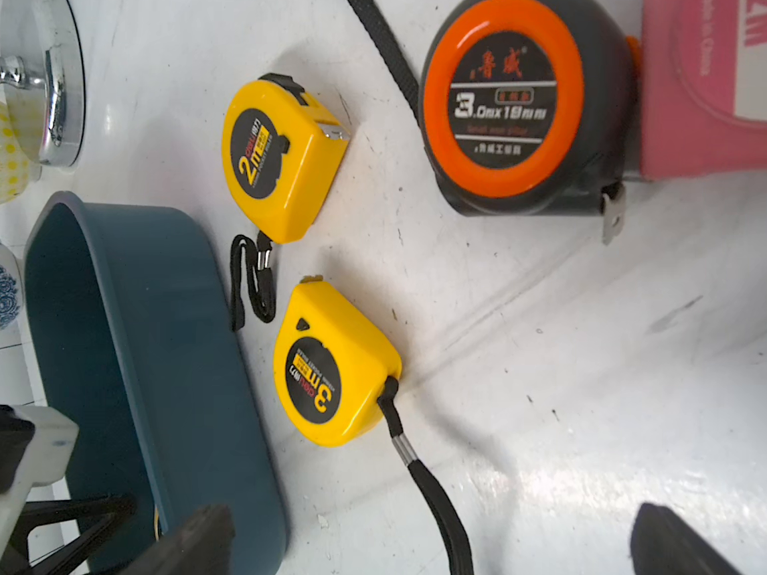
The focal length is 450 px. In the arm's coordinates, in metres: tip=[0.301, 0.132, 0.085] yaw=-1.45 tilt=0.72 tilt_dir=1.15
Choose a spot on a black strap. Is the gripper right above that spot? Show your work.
Black strap: at (453, 553)
Spot straight below the gripper: (561, 414)
Offset right in the picture ≈ -0.029 m
Offset up in the picture ≈ -0.049 m
Picture right, in the arm's axes = (cos(yaw), sin(yaw)) = (cos(-1.45), sin(-1.45)) = (0.121, -0.993)
Picture up, in the arm's axes = (-sin(yaw), cos(yaw)) = (0.993, 0.121)
Move = offset right × picture right + offset up × picture up = -0.029 × (0.121, -0.993) + (-0.049) × (0.993, 0.121) = (-0.052, 0.023) m
Target = tip + move = (0.301, 0.132) + (-0.052, 0.023) = (0.249, 0.155) m
Distance to move = √((-0.052)² + 0.023²) = 0.057 m
Lined up (within 0.02 m)? 0.057 ≥ 0.02, so no
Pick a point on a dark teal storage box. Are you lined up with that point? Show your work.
Dark teal storage box: at (166, 322)
Spot straight below the gripper: (561, 414)
Offset right in the picture ≈ -0.196 m
Offset up in the picture ≈ 0.009 m
Picture right, in the arm's axes = (cos(yaw), sin(yaw)) = (cos(-1.45), sin(-1.45)) = (0.121, -0.993)
Picture up, in the arm's axes = (-sin(yaw), cos(yaw)) = (0.993, 0.121)
Move = offset right × picture right + offset up × picture up = -0.196 × (0.121, -0.993) + 0.009 × (0.993, 0.121) = (-0.015, 0.196) m
Target = tip + move = (0.301, 0.132) + (-0.015, 0.196) = (0.286, 0.328) m
Distance to move = √((-0.015)² + 0.196²) = 0.197 m
Lined up (within 0.02 m)? 0.197 ≥ 0.02, so no
